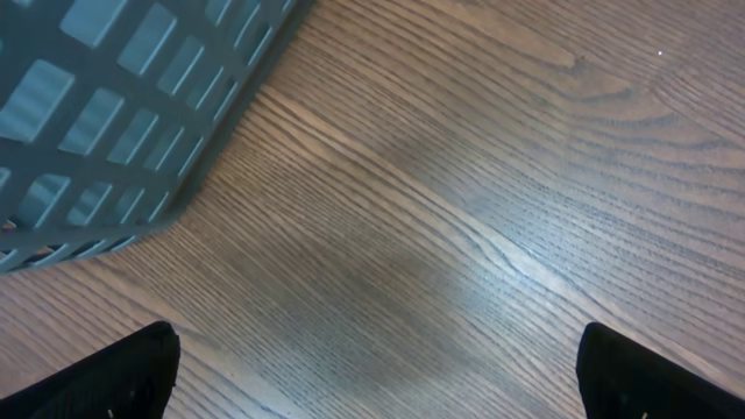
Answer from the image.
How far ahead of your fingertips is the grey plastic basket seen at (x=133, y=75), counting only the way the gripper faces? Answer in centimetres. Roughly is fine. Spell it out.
Eight centimetres

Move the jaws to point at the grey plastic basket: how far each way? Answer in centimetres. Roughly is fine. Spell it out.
Left nine centimetres, up six centimetres

